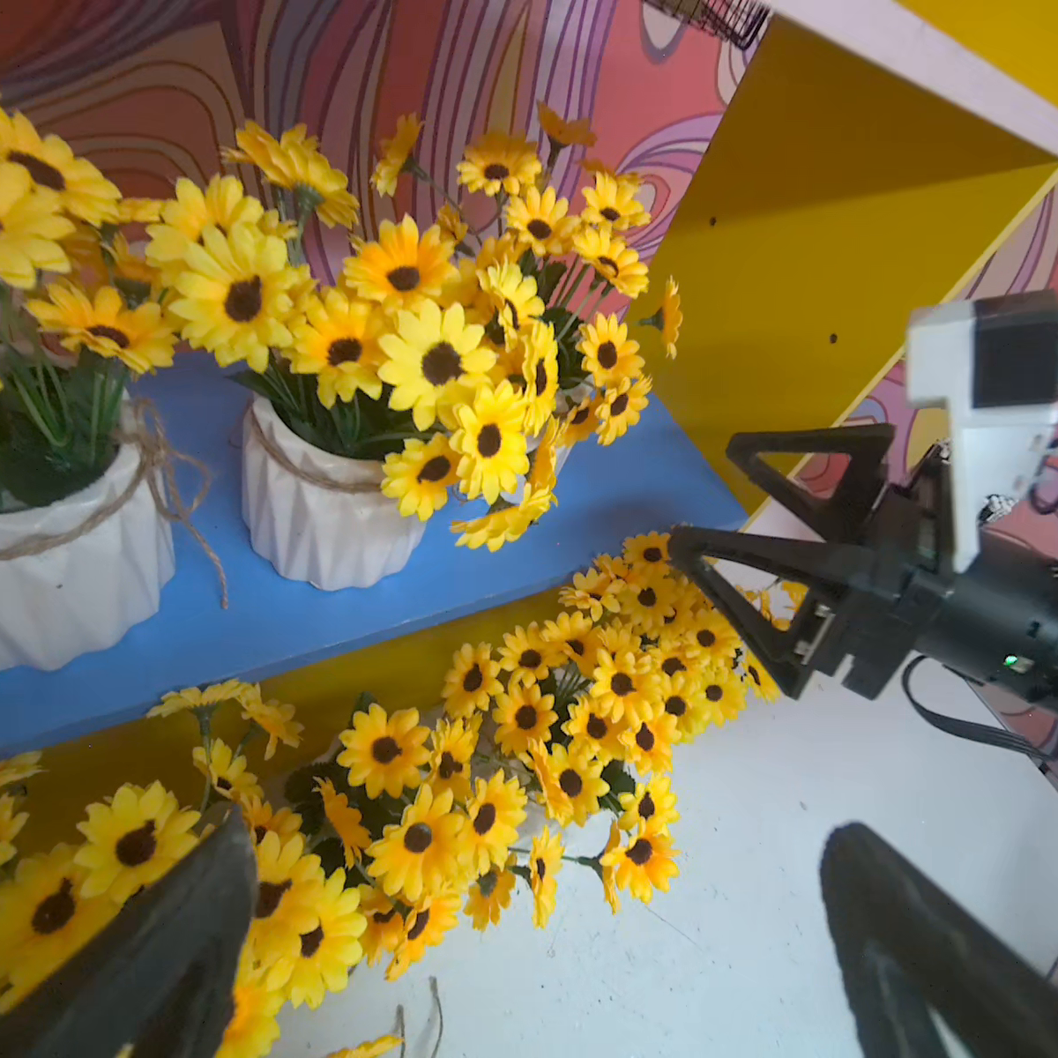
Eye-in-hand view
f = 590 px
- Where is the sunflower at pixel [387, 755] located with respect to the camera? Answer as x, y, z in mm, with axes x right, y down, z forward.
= (-63, 93, 251)
